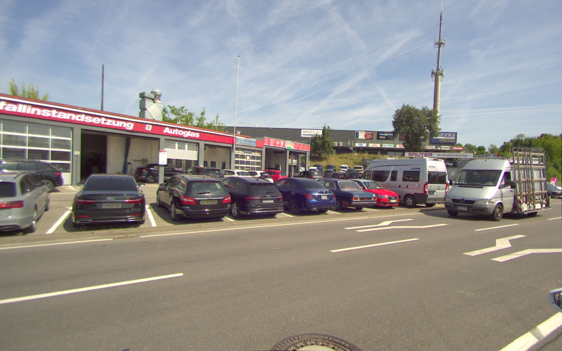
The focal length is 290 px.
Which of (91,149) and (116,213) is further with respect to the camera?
(91,149)

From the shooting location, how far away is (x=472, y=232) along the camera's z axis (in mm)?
8394

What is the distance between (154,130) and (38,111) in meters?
6.94

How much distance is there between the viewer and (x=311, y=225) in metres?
9.17

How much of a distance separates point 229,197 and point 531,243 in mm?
8512

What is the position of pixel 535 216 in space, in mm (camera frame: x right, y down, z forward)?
(10654, 1596, 12175)

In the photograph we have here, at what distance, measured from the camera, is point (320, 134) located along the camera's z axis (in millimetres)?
73485

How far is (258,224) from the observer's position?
9.14 meters

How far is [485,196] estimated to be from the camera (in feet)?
38.3

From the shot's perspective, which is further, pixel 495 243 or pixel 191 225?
pixel 191 225

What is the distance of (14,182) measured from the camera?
7177mm

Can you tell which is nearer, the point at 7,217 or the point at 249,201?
the point at 7,217

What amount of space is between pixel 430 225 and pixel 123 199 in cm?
943

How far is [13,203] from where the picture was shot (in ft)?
22.5

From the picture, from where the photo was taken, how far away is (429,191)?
50.9 feet

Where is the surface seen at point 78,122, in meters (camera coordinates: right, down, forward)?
(-12.82, -3.33, 18.05)

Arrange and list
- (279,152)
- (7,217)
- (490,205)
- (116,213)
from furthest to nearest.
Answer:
(279,152) → (490,205) → (116,213) → (7,217)

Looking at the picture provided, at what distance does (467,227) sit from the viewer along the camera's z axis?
9184 millimetres

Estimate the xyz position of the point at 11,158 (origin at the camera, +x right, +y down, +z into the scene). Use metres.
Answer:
(-13.55, -0.93, 14.38)

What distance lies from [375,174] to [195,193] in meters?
12.8

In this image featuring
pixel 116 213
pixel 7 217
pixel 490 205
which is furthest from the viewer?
pixel 490 205

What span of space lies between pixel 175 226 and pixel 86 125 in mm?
14410

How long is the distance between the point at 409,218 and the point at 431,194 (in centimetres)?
555
